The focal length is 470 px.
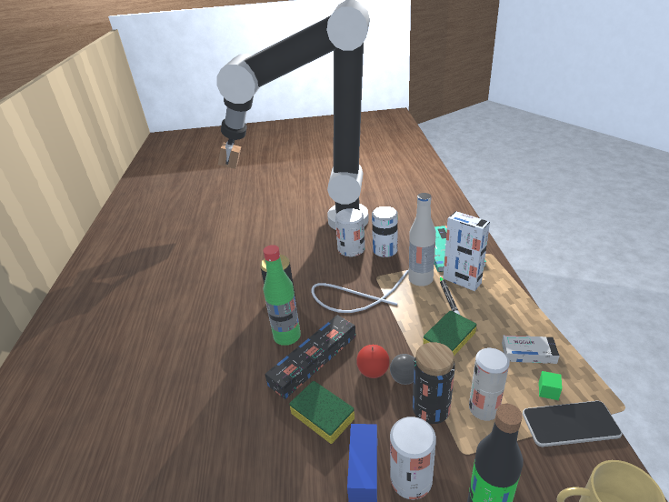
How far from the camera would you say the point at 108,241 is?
4.565ft

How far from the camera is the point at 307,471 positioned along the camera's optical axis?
2.530 ft

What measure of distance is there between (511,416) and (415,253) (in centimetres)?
54.3

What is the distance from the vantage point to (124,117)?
184.3cm

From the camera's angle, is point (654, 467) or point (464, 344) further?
point (654, 467)

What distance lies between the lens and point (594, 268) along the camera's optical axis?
2.41m

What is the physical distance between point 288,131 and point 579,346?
156.6cm

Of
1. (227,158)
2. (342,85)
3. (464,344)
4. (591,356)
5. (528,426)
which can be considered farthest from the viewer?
(591,356)

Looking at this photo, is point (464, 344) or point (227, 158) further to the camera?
point (227, 158)

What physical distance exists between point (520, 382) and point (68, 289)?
110.1cm

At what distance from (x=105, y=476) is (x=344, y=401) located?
41.6cm

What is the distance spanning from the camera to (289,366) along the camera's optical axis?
2.970 ft

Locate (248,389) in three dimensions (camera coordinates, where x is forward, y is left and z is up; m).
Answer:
(0.914, 0.167, -0.270)

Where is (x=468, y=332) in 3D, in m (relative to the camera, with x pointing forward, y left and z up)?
(0.952, -0.275, -0.167)

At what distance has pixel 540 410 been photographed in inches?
32.13

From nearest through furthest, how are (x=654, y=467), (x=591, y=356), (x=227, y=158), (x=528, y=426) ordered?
(x=528, y=426) < (x=227, y=158) < (x=654, y=467) < (x=591, y=356)

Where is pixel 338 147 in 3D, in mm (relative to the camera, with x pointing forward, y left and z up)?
(1216, -11, 271)

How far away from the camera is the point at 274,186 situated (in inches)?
62.94

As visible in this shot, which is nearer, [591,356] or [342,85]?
[342,85]

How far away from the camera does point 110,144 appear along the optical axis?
1.68m

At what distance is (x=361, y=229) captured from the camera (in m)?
1.20

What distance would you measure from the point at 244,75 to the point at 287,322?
572 millimetres

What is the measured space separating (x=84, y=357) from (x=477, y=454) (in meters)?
0.83
